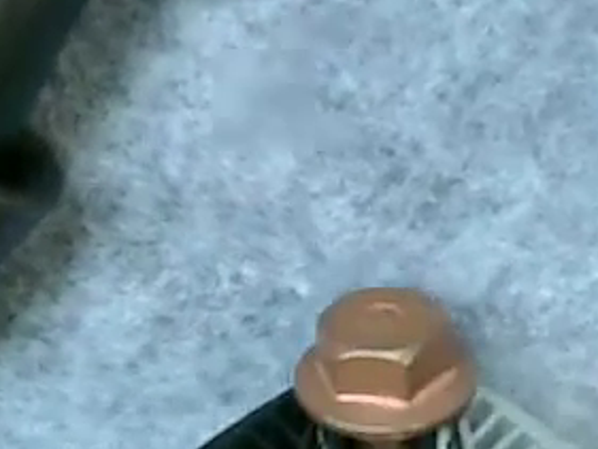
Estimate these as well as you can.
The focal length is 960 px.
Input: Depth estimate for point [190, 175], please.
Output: Roughly 4.3 inches from the viewpoint.
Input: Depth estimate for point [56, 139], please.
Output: Roughly 4.3 inches from the viewpoint.
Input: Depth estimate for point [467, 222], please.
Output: Roughly 4.2 inches from the viewpoint.
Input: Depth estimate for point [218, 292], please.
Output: Roughly 4.5 inches from the viewpoint.
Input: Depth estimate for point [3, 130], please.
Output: Roughly 3.9 inches from the viewpoint.
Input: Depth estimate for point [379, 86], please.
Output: Roughly 4.0 inches from the viewpoint.
